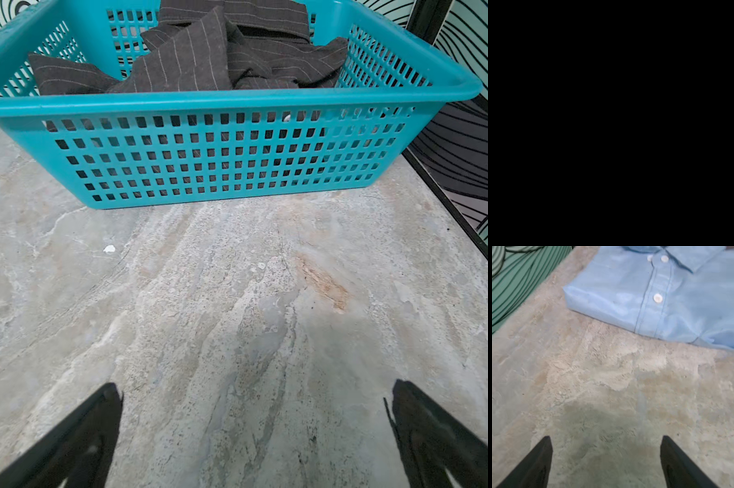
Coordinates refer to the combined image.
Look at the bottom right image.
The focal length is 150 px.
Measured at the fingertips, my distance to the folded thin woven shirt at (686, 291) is 0.189m.
